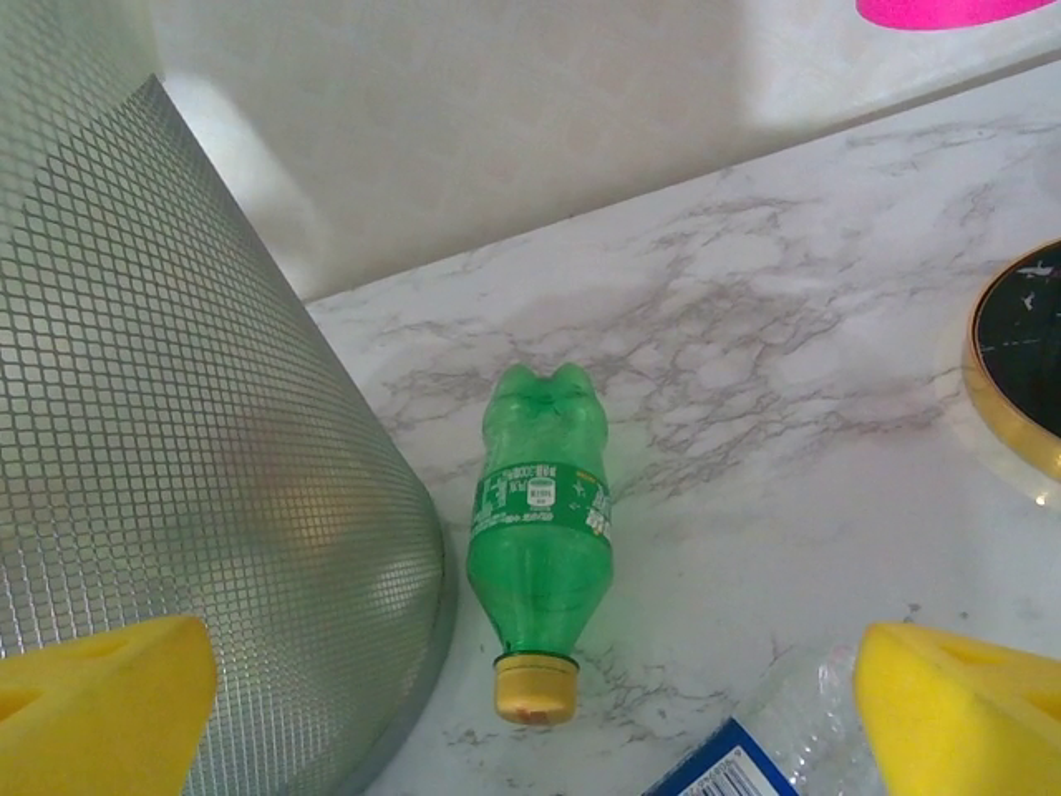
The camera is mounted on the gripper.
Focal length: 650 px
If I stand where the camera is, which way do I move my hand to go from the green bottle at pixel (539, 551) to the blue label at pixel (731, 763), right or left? right
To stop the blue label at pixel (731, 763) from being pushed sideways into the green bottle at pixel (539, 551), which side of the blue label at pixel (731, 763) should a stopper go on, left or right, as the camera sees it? left
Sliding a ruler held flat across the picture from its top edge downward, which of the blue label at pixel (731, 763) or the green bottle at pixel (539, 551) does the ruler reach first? the green bottle
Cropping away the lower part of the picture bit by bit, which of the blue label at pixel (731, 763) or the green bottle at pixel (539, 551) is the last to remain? the green bottle
